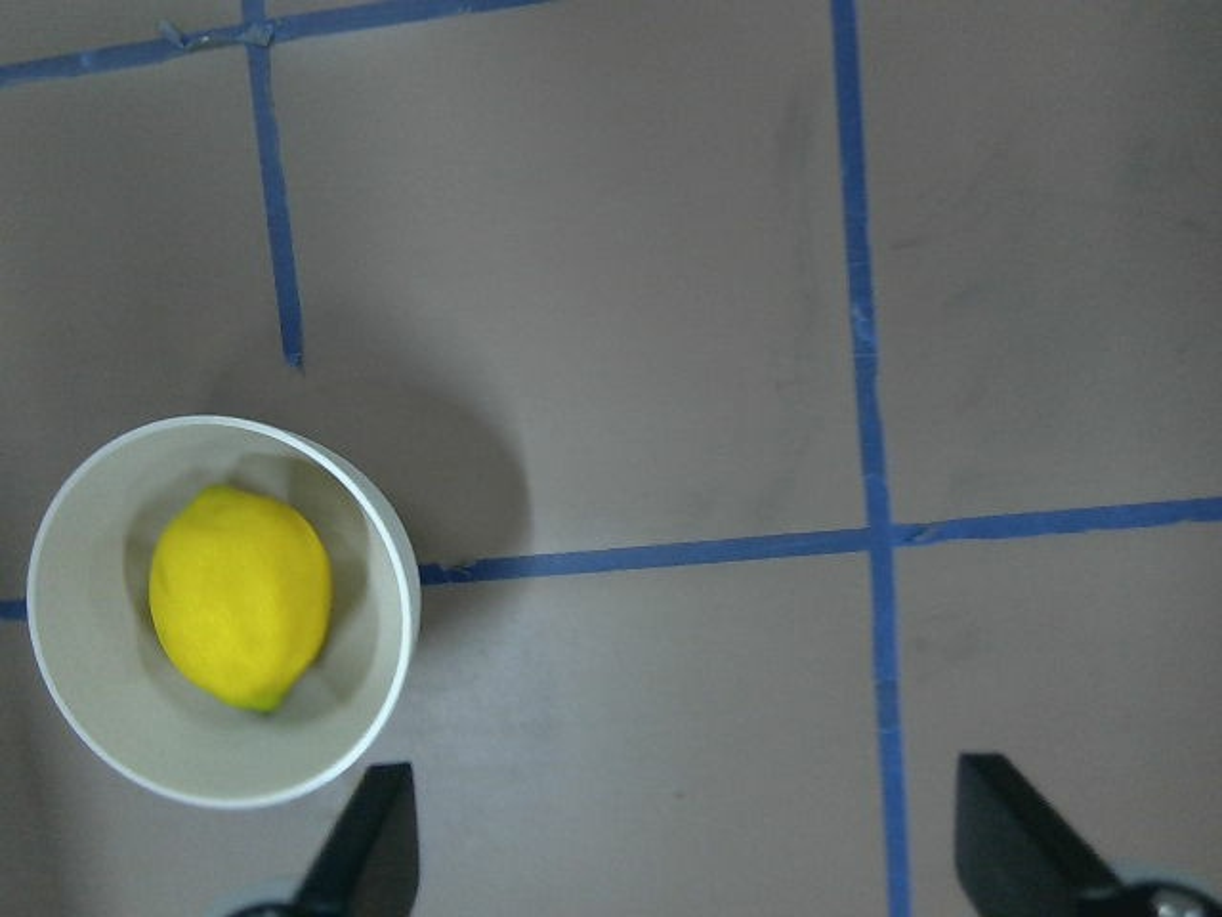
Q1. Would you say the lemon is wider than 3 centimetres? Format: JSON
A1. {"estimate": true}

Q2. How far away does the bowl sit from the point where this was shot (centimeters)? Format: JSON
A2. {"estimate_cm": 36.0}

